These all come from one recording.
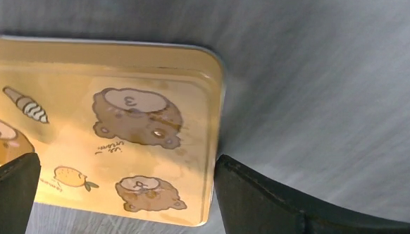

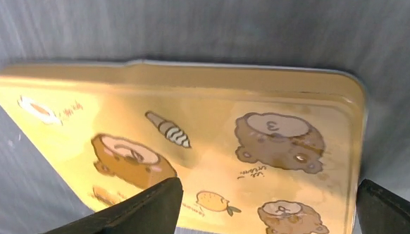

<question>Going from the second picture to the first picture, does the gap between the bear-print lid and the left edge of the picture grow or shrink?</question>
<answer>shrink</answer>
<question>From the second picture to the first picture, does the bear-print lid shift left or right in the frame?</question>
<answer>left</answer>
